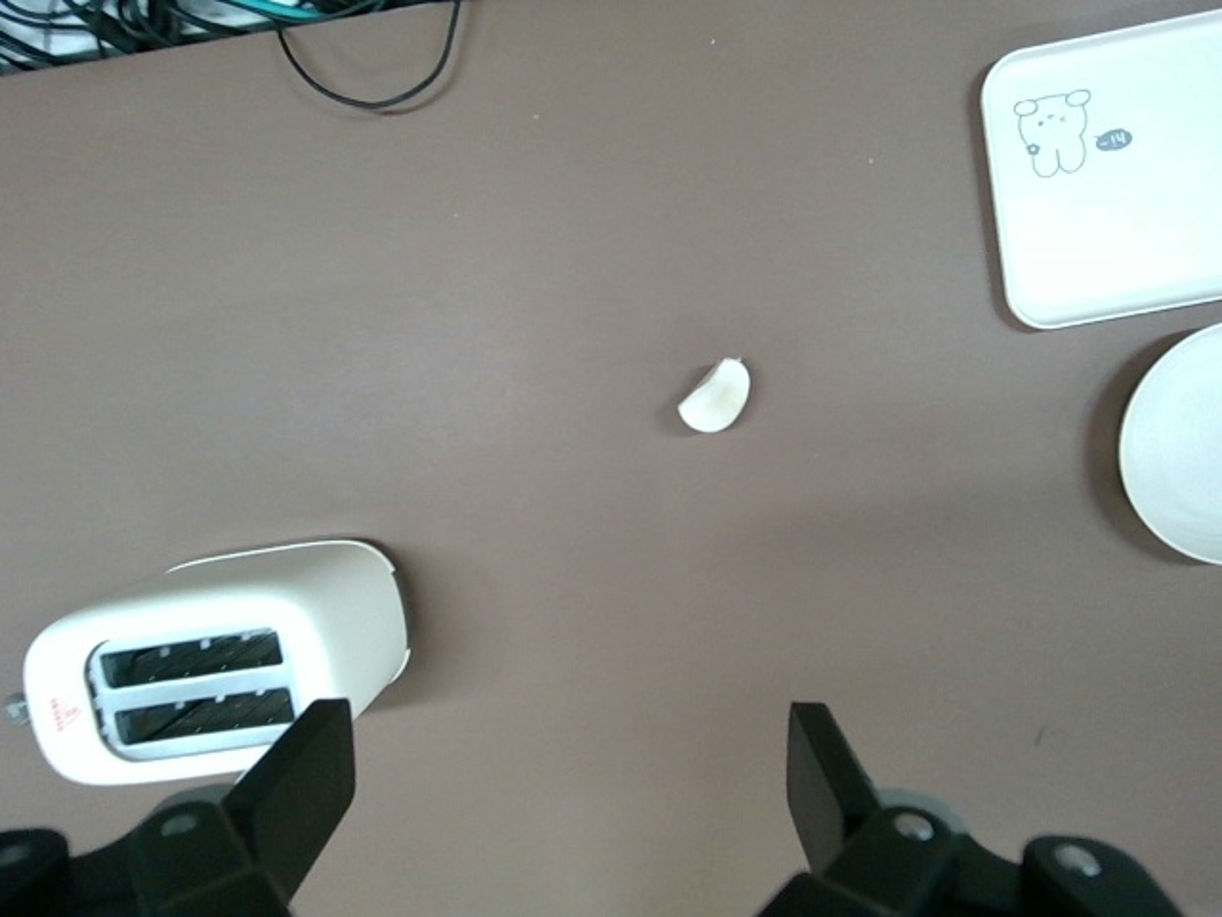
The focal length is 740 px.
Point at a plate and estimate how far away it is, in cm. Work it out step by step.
Position in the image: (1173, 419)
Edges: (1170, 350), (1170, 543)
Size in pixels = 543 − 350 = 193 px
True size ≈ 15.8 cm
Distance = focal length × true size / size in pixels = 740 × 15.8 / 193 = 60.6 cm
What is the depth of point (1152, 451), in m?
0.609
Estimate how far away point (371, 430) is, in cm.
64.1
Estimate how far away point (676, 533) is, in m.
0.638
